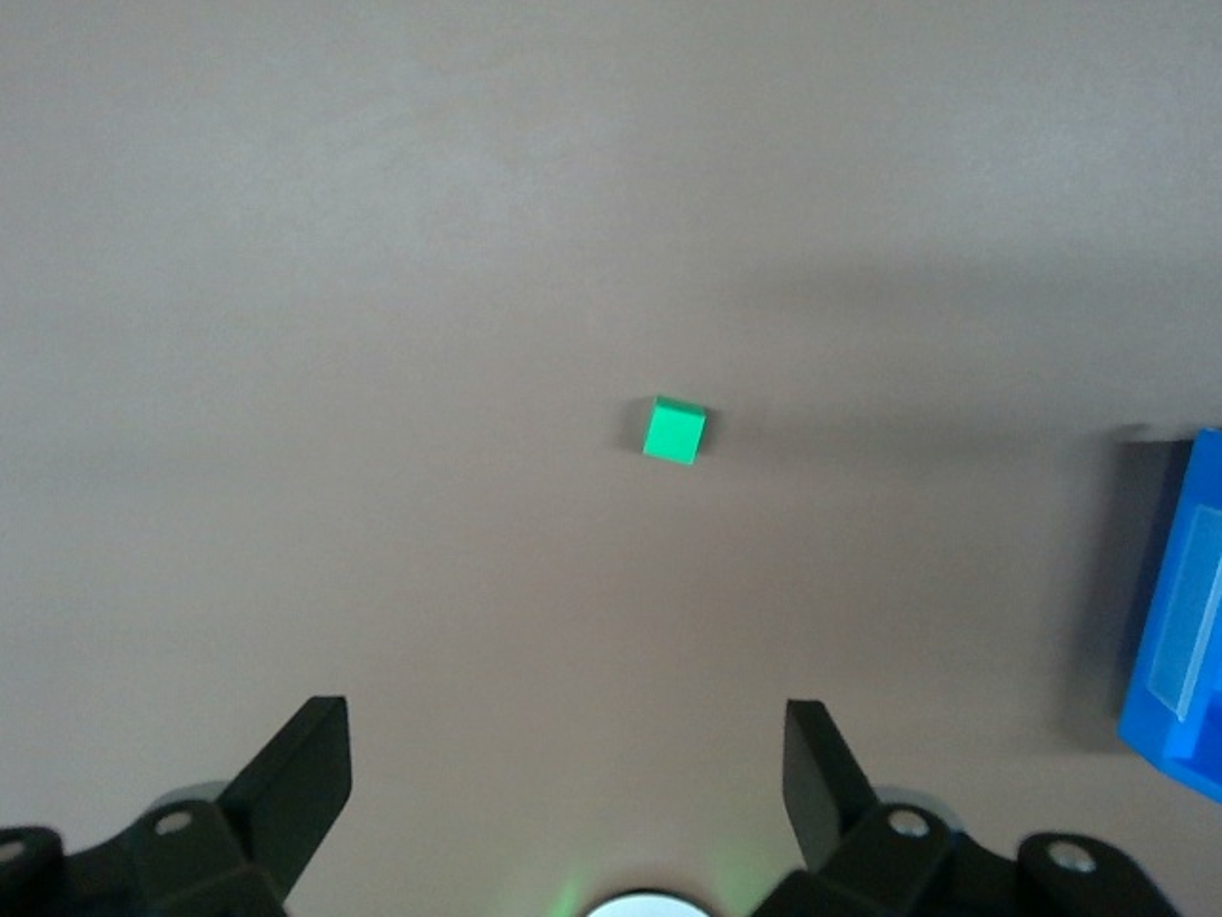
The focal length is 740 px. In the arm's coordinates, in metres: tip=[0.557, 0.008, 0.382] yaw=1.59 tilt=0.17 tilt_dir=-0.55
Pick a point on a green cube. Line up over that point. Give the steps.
Green cube: pixel (676, 425)
Going straight down, the gripper lands at: (647, 439)
Offset right in the picture ≈ 0.020 m
Offset up in the picture ≈ 0.010 m
Picture right, in the arm's axes = (cos(yaw), sin(yaw)) = (cos(1.59), sin(1.59)) = (-0.019, 1.000)
Picture up, in the arm's axes = (-sin(yaw), cos(yaw)) = (-1.000, -0.019)
Move = offset right · picture right + offset up · picture up = 0.020 · (-0.019, 1.000) + 0.010 · (-1.000, -0.019) = (-0.010, 0.020) m
Goal = tip + move = (0.557, 0.008) + (-0.010, 0.020) = (0.547, 0.028) m
Distance to move = √((-0.010)² + 0.020²) = 0.022 m
Lined up before the move (within 0.02 m)? 0.022 ≥ 0.02, so no
